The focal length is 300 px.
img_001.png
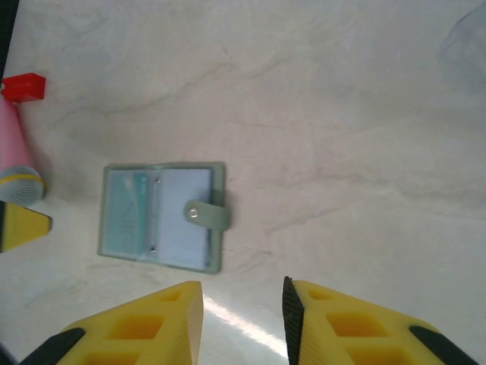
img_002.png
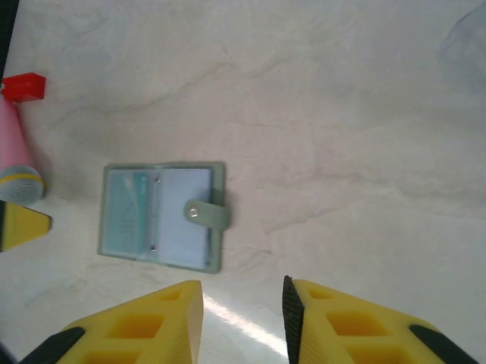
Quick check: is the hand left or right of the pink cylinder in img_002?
right
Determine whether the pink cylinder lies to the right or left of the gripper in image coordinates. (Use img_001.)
left
